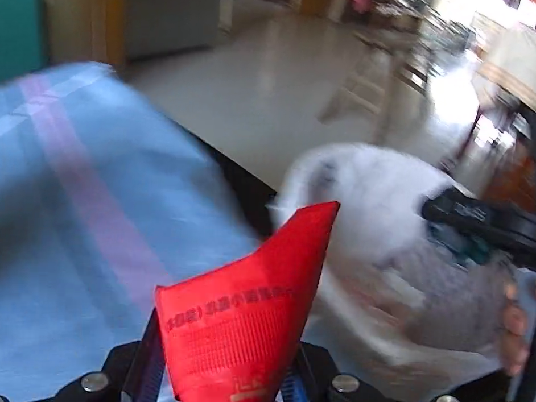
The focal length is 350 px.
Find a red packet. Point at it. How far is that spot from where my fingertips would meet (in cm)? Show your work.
Where the fingertips would meet: pixel (217, 322), depth ≈ 13.1 cm
Red packet: pixel (233, 323), depth ≈ 8.5 cm
Forward = object depth − fingertip depth = 8.5 − 13.1 = -4.6 cm
Right of the fingertips ≈ 0.4 cm
Down from the fingertips ≈ -1.2 cm
Straight-line distance = √(forward² + right² + down²) = √((-4.6)² + 0.4² + (-1.2)²) = 4.8 cm
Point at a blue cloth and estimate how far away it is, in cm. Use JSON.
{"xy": [91, 200], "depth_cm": 24.8}
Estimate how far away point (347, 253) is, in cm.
44.9
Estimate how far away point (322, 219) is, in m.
0.103
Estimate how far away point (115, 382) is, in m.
0.078
